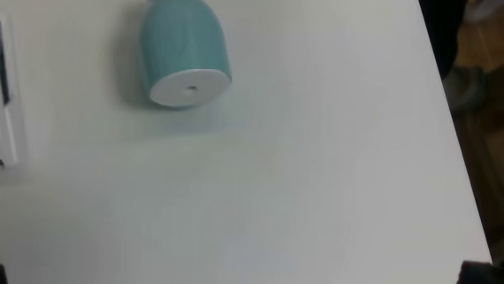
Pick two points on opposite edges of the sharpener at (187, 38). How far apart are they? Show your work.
True size: about 5.9 cm
Endpoints: (139, 47), (223, 32)
Apparent size = sqrt((223 - 139)^2 + (47 - 32)^2) = 85 px
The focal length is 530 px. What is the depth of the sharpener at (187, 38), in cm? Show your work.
Distance = focal length * true size / apparent size = 530 * 5.9 / 85 = 36.8 cm
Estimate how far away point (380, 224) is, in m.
0.419
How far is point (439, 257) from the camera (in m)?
0.415
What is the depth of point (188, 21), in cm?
35.5
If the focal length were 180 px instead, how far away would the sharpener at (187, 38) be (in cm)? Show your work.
Distance = focal length * true size / apparent size = 180 * 5.9 / 85 = 12.5 cm
